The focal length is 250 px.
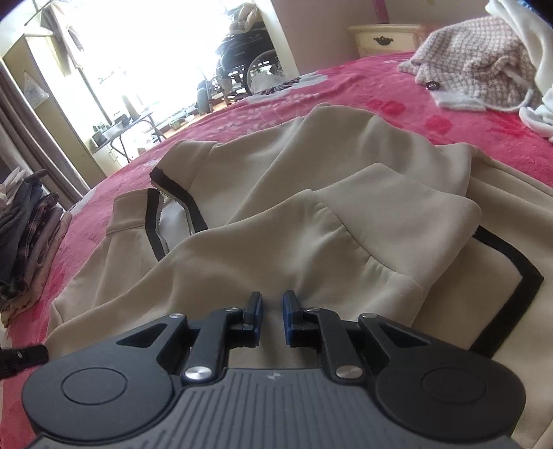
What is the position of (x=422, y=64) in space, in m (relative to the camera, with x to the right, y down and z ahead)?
(0.271, -0.310, 0.338)

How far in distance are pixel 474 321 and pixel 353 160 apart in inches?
6.13

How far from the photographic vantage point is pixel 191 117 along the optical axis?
2491 millimetres

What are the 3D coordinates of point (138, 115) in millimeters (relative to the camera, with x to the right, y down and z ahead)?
(-998, -874, 1566)

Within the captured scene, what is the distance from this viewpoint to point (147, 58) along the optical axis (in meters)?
2.013

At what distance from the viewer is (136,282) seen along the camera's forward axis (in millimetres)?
209

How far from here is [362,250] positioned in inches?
5.40

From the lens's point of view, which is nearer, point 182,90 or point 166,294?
point 166,294

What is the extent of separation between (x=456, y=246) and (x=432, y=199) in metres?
0.038

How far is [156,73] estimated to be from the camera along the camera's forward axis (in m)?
2.155

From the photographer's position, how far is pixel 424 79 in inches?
13.03

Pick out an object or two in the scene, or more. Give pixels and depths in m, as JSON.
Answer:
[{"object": "bed", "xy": [397, 90], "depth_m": 0.344}]

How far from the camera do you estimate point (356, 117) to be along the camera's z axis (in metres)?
0.229

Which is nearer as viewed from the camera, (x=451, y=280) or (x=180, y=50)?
(x=451, y=280)

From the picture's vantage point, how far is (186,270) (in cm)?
16.4

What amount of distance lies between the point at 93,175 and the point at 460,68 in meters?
2.005

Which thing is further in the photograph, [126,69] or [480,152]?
[126,69]

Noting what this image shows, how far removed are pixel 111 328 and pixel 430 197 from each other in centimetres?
25.1
